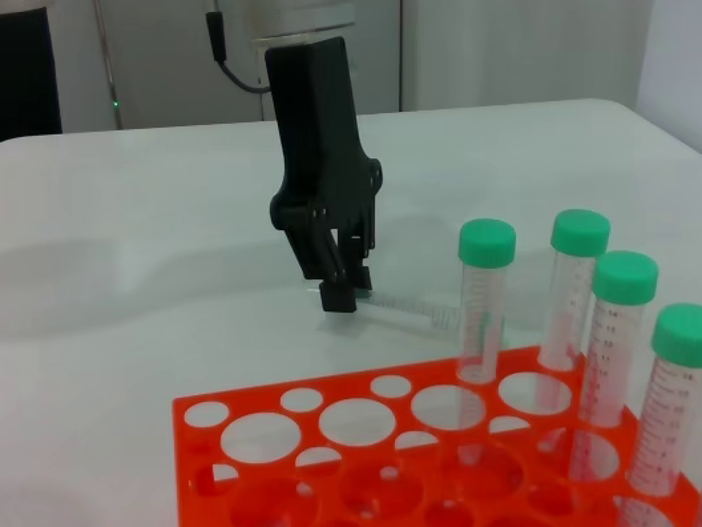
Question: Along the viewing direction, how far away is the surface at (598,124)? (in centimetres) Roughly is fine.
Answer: 79

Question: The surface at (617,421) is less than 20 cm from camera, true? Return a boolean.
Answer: False

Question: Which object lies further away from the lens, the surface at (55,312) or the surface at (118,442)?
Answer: surface at (55,312)

